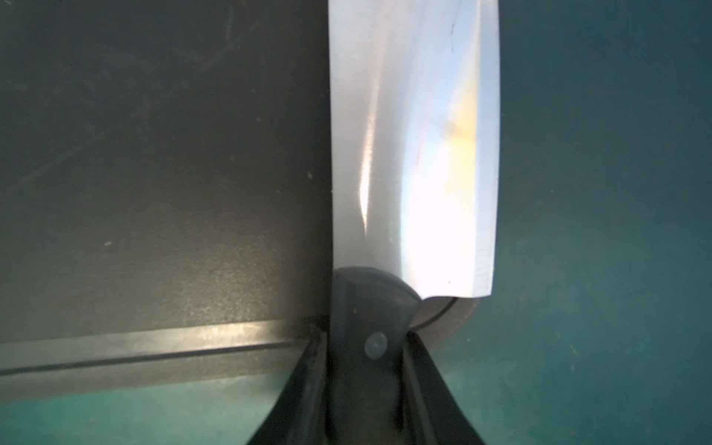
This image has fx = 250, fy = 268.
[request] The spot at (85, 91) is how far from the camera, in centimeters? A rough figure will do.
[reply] 9 cm
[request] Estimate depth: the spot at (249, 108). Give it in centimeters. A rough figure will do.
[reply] 10 cm
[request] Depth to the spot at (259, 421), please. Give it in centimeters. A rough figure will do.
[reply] 11 cm
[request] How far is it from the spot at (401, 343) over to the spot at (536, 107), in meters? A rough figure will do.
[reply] 0.11 m
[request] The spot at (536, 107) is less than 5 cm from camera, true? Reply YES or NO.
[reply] NO
